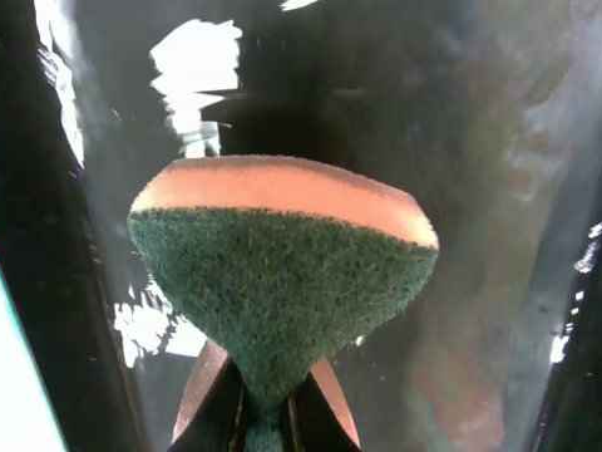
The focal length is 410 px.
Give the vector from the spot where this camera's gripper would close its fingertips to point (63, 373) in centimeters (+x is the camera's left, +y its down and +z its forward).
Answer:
(6.7, 1.3, 2.9)

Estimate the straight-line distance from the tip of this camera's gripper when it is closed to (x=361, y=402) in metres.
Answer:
0.096

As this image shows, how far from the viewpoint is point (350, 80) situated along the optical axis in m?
0.121

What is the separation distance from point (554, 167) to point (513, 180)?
1.3 centimetres

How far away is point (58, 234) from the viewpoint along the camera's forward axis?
12.0cm

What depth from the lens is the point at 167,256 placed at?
7.3cm

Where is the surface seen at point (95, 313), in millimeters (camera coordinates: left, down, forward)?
(74, 32, 141)

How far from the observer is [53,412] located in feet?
0.391

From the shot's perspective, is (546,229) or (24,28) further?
(546,229)

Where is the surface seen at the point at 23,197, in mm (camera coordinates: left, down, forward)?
(77, -8, 106)

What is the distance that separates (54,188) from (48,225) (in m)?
0.011

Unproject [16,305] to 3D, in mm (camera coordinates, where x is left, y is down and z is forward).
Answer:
(78, 22, 104)

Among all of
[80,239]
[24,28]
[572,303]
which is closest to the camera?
[24,28]

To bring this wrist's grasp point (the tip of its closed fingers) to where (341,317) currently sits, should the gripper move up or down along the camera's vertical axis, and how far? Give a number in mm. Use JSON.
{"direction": "up", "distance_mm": 18}

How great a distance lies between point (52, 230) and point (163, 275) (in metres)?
0.066

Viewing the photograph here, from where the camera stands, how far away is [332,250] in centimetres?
7.0

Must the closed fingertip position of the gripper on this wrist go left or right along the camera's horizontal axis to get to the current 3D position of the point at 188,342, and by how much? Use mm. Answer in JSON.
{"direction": "left", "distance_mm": 35}

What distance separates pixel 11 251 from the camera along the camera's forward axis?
0.102 meters

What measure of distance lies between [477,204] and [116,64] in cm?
12.2

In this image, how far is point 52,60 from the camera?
111mm

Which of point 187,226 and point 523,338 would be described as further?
point 523,338

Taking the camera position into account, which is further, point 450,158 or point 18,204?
point 450,158

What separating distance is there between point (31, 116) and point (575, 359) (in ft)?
0.654

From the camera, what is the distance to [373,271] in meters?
0.074

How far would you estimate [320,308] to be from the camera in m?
0.074

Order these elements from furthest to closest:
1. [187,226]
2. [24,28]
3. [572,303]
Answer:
[572,303] → [24,28] → [187,226]
